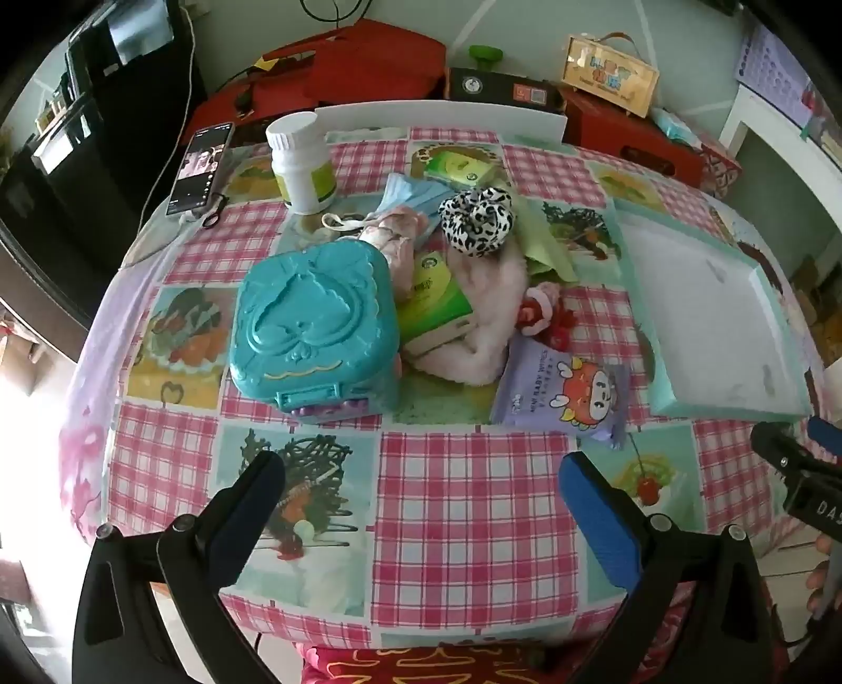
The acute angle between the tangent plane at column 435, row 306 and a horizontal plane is 12°.
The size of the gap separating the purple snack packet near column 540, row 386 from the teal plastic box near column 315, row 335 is 5.5 cm.
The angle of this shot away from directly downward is 29°.
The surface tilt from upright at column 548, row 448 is 90°.
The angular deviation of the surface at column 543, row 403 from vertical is 74°.
